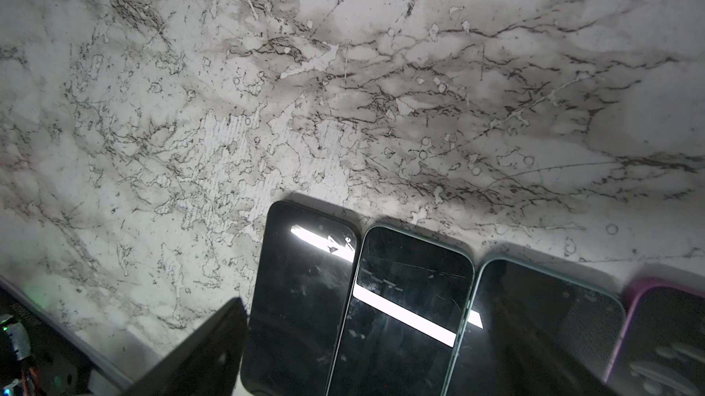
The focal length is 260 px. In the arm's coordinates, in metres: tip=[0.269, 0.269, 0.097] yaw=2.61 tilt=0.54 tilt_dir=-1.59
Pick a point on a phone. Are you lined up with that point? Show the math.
Phone: pixel (413, 280)
Spot straight below the gripper: (397, 248)
Error right in the picture: about 0.010 m
Error up in the picture: about -0.019 m
Picture right, in the arm's axes = (cos(yaw), sin(yaw)) = (cos(2.61), sin(2.61)) = (-0.862, 0.507)
Picture up, in the arm's axes = (-sin(yaw), cos(yaw)) = (-0.507, -0.862)
Move = error right * picture right + error up * picture up = 0.010 * (-0.862, 0.507) + (-0.019) * (-0.507, -0.862) = (0.001, 0.021) m
Target = tip + move = (0.269, 0.269) + (0.001, 0.021) = (0.270, 0.290) m
Distance to move = sqrt(0.001^2 + 0.021^2) = 0.021 m
Lined up (within 0.02 m)? 0.021 >= 0.02, so no
